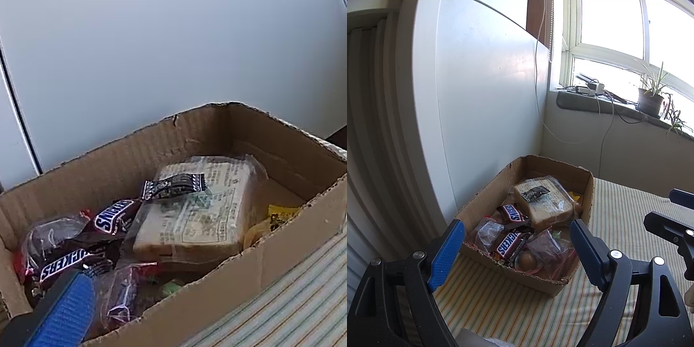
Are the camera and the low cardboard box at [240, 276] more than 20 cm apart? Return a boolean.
True

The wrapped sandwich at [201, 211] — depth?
28.4 cm.

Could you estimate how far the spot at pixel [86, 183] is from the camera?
34.7 cm.

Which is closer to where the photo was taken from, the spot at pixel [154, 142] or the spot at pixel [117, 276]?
The spot at pixel [117, 276].

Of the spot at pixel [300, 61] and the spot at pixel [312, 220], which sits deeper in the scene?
The spot at pixel [300, 61].

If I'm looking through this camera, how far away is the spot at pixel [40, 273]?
28.2 cm.

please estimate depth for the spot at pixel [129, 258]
27.7 cm.

